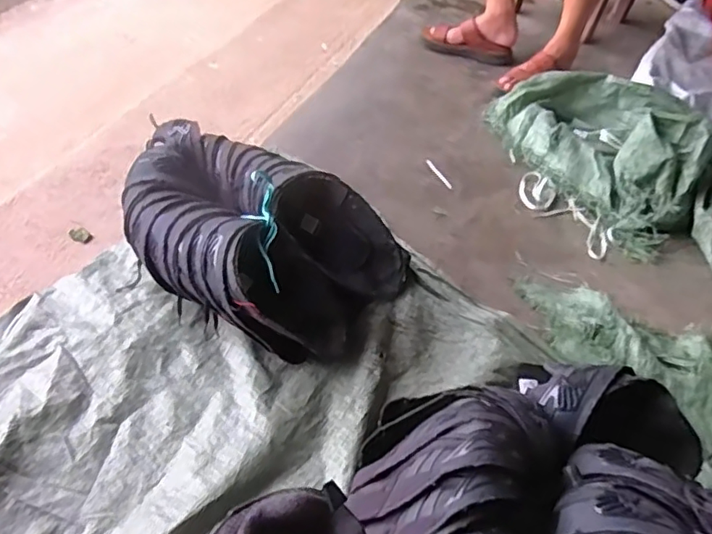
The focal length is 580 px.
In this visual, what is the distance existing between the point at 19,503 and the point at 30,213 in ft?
2.187

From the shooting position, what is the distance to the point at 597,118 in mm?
1631

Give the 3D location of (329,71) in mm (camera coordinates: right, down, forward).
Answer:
(-86, -584, 1754)

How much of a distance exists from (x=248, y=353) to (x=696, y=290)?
906 millimetres

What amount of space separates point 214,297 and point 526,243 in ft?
2.287

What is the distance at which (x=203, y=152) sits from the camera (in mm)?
1026

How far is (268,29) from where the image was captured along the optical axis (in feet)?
6.439

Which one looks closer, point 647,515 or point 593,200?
point 647,515

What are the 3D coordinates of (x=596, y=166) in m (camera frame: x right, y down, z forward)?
(0.529, -0.224, 1.385)

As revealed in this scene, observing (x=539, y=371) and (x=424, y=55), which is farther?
(x=424, y=55)

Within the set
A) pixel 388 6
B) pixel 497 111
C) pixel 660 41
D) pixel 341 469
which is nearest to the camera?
pixel 341 469

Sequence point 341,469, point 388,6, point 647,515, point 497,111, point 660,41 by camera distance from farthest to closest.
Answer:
point 388,6 > point 660,41 > point 497,111 > point 341,469 > point 647,515

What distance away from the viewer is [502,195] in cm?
136.9

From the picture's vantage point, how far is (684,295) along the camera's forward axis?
122.9 centimetres

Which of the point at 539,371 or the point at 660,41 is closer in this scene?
the point at 539,371

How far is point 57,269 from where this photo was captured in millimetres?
1073

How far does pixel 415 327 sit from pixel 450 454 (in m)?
0.349

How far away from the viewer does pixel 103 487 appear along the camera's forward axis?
76.2 centimetres

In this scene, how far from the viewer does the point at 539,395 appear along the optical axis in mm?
879

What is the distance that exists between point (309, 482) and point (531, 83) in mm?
1213

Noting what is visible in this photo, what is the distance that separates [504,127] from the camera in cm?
151.6

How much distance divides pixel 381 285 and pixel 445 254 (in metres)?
0.272

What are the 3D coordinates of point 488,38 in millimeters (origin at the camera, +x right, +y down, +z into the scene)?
(385, -684, 1821)
